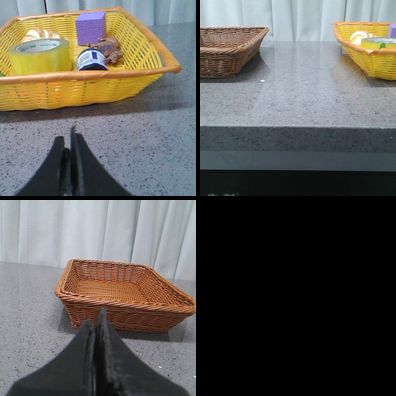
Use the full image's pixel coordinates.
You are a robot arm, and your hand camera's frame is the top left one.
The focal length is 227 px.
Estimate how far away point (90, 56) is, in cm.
33.8
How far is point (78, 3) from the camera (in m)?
0.712
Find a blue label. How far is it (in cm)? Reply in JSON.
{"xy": [92, 60], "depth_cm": 31.6}
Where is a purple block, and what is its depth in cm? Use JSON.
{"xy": [91, 27], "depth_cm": 50.7}
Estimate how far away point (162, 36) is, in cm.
58.5
